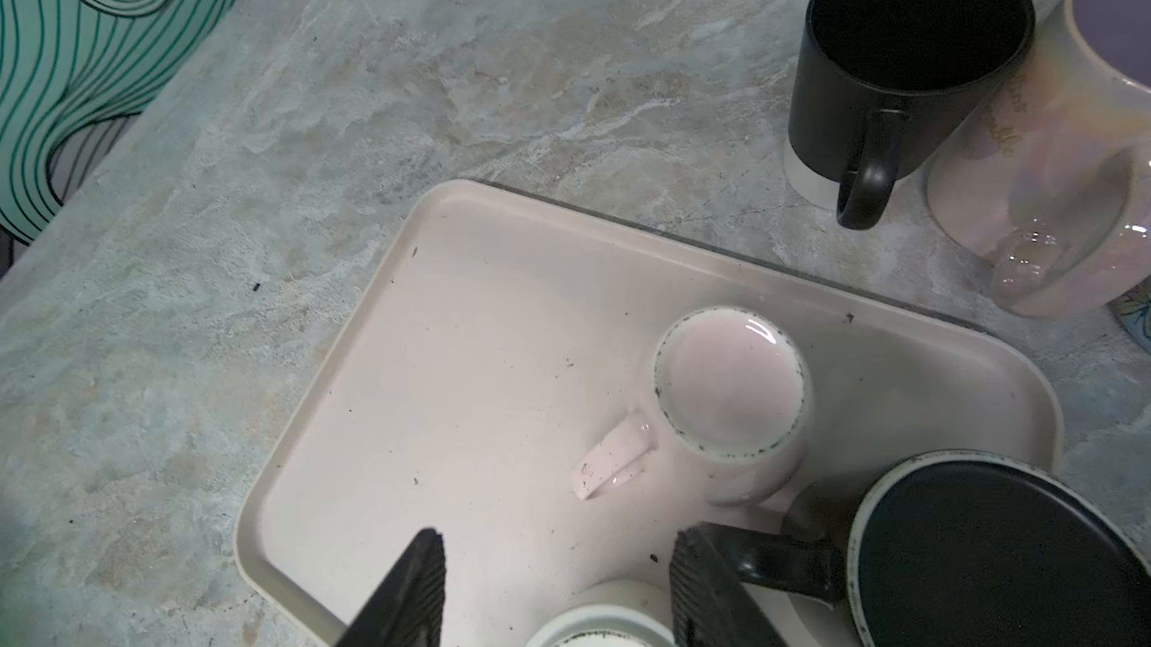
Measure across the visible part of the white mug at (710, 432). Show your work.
True size ≈ 6.1 cm
Edges: (640, 386), (786, 482)
Size in pixels = √((786 - 640)² + (482 - 386)²) = 175 px
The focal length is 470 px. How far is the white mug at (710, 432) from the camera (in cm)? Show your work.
Distance from the camera = focal length · true size / size in pixels = 470 · 6.1 / 175 = 16.4 cm
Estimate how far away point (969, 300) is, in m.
0.254
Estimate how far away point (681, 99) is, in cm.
34.9
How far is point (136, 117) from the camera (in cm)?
53.9
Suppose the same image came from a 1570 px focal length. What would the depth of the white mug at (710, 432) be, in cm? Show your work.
Distance from the camera = focal length · true size / size in pixels = 1570 · 6.1 / 175 = 54.7 cm
